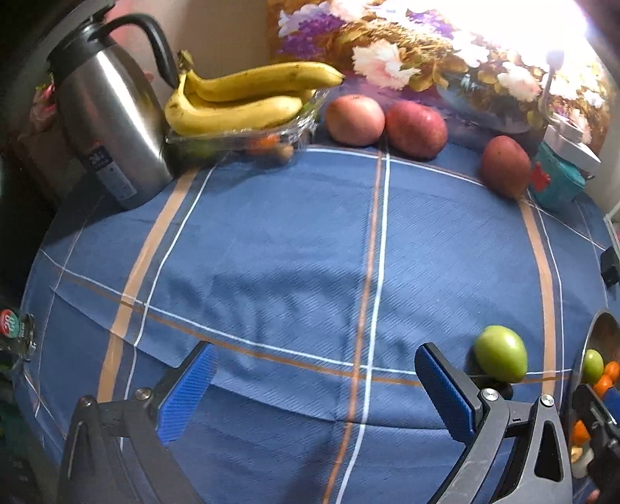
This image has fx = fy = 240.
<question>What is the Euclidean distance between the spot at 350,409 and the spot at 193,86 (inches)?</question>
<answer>~14.8 in.</answer>
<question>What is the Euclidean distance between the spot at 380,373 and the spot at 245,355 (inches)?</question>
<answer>~3.9 in.</answer>
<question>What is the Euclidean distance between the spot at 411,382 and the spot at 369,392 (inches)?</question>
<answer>~1.3 in.</answer>
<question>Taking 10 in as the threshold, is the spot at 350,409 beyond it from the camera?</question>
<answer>Nope.</answer>
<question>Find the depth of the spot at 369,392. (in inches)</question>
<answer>~5.9 in.</answer>
